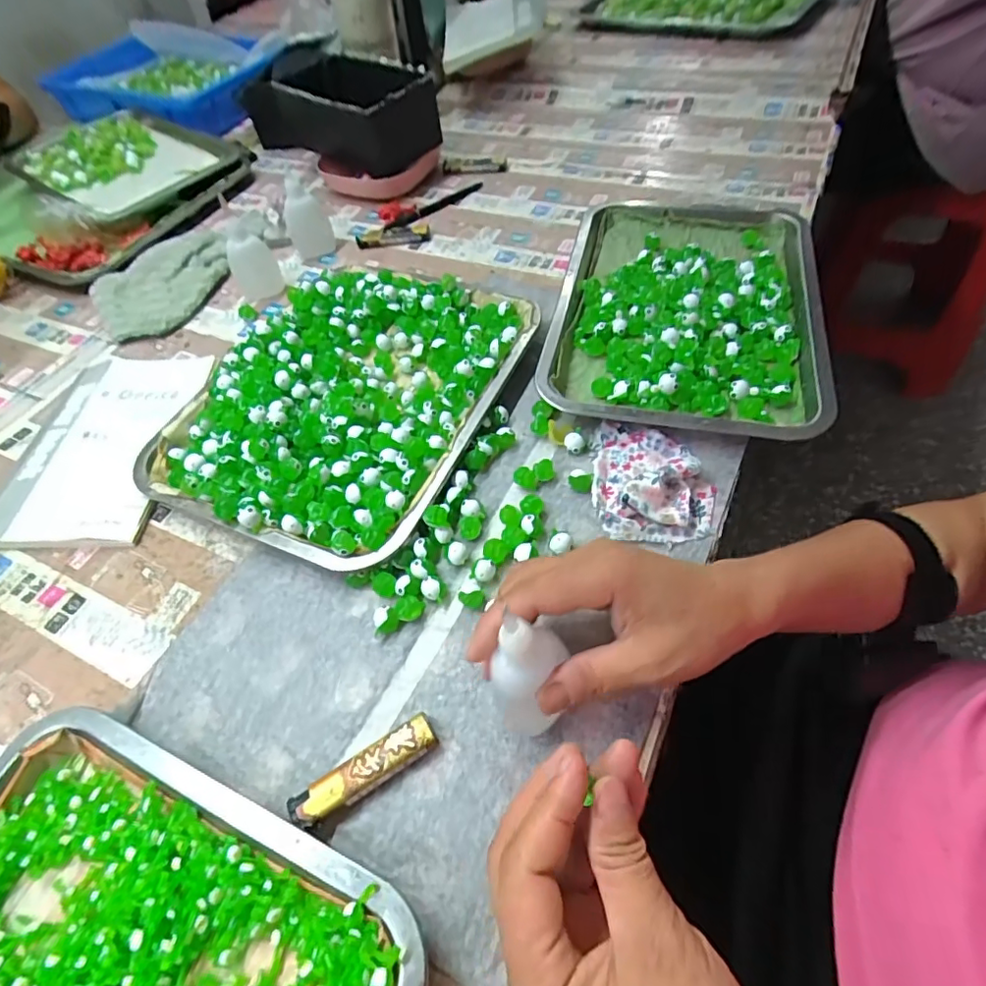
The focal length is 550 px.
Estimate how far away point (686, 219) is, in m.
0.454
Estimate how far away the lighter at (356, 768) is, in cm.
29.2
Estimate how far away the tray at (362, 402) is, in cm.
45.2
